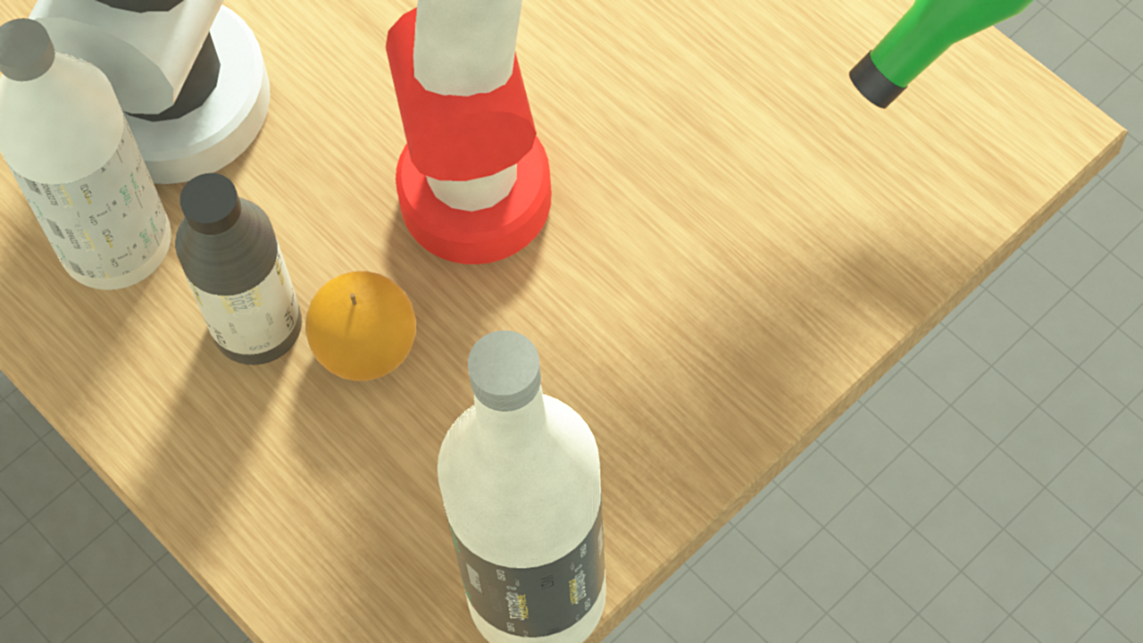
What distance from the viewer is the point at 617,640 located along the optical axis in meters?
1.801

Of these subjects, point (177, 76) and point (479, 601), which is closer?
point (479, 601)

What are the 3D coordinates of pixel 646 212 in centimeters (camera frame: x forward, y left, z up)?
(124.4, -4.5, 6.5)

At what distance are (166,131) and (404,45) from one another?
7.52 inches

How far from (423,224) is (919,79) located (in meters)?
0.321

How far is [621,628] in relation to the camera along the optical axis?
5.923ft

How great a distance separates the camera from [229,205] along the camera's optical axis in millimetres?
1082

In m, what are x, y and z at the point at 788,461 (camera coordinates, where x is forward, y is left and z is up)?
(1.193, -0.124, -0.080)

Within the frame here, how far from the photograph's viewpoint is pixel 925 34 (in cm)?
115.3

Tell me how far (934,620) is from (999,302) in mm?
317

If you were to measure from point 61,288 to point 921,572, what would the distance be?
87.7 centimetres

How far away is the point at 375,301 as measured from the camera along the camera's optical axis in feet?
3.806

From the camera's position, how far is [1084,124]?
4.137ft

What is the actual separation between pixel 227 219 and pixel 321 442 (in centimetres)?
16.4

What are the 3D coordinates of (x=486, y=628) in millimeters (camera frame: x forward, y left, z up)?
(1108, 45, -163)

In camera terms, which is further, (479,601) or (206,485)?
(206,485)

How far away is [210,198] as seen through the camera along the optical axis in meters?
1.084

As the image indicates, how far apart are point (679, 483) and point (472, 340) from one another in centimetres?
14.8

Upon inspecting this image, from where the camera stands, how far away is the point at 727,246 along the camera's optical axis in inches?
48.51

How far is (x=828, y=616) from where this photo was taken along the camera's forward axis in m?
1.804
